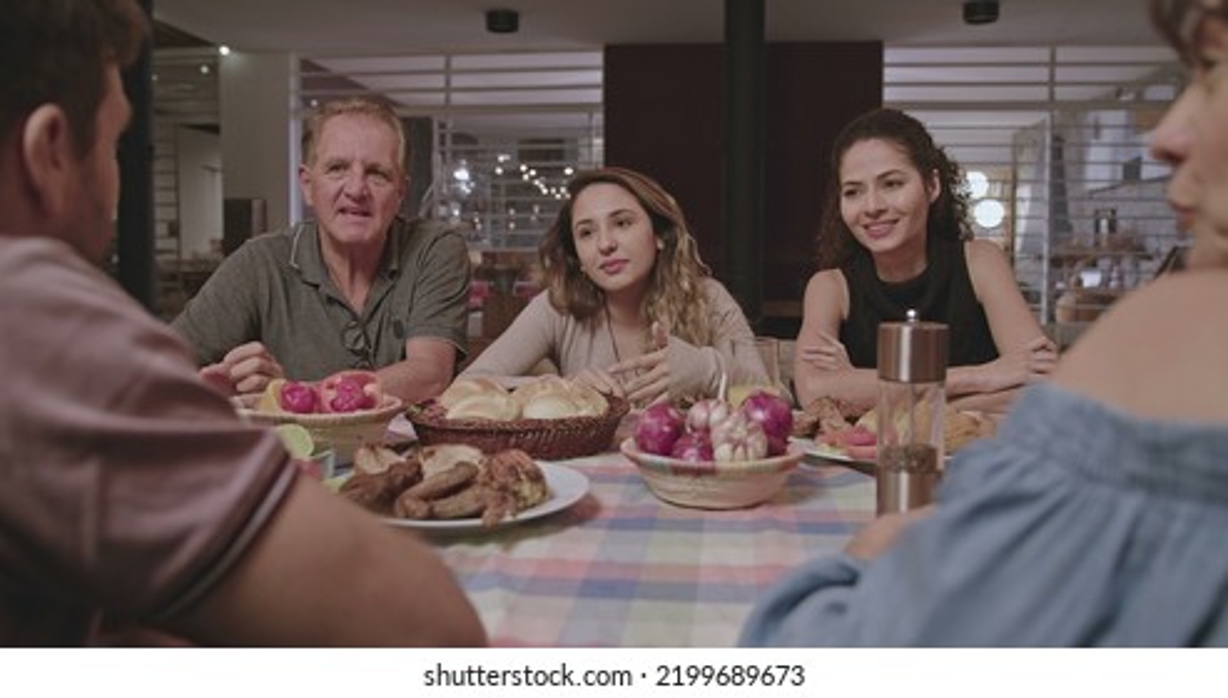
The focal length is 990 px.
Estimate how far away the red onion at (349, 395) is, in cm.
98.1
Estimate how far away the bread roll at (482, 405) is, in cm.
98.3
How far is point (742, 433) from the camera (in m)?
0.807
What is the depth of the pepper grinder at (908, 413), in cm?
71.9
